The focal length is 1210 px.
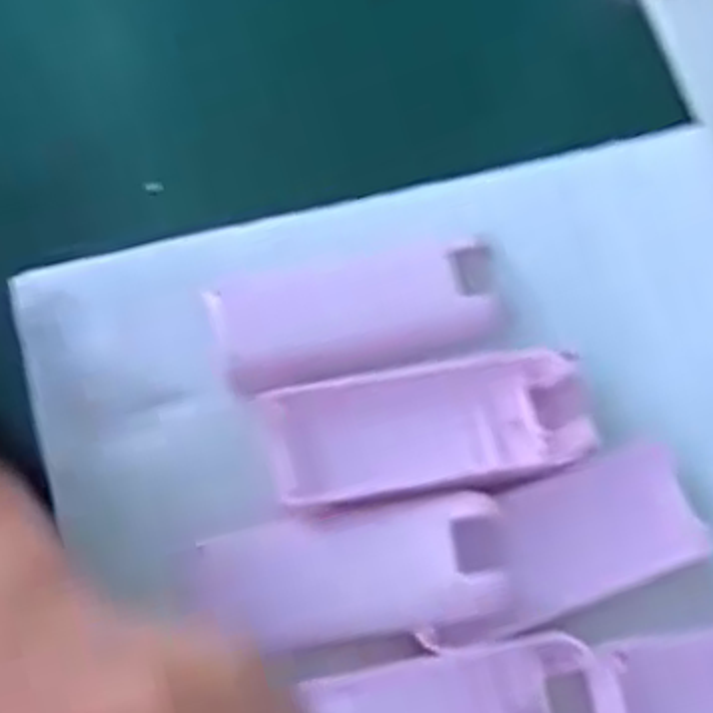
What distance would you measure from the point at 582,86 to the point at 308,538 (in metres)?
0.407

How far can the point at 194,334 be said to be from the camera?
17.44 inches

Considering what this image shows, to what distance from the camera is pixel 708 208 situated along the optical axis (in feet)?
1.548

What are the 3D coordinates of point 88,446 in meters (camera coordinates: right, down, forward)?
(-0.096, 0.032, 0.430)

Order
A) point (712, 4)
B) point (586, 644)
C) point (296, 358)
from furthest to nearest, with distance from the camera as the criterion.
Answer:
1. point (712, 4)
2. point (296, 358)
3. point (586, 644)

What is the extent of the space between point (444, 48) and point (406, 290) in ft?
1.005

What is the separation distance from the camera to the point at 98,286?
456mm

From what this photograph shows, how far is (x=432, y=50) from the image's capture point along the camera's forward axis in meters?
0.708

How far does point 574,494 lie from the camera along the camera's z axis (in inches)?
15.93

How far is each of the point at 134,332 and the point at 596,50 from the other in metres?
0.369

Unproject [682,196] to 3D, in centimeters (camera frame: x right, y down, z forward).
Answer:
(12.3, -5.9, 47.3)

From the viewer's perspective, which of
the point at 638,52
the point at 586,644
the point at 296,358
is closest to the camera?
the point at 586,644

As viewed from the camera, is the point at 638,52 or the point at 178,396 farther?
the point at 638,52

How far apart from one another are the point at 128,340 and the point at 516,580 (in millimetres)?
167

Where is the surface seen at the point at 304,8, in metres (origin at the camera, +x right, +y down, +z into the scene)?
(-0.029, -0.191, 0.701)

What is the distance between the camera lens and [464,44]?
706mm

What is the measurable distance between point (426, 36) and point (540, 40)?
6.3cm

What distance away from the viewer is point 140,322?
449 millimetres

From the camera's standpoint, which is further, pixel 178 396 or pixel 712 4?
pixel 712 4

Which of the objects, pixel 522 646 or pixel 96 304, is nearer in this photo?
pixel 522 646

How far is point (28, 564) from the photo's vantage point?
25.3 centimetres

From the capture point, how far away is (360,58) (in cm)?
71.2

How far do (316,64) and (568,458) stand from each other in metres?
0.379
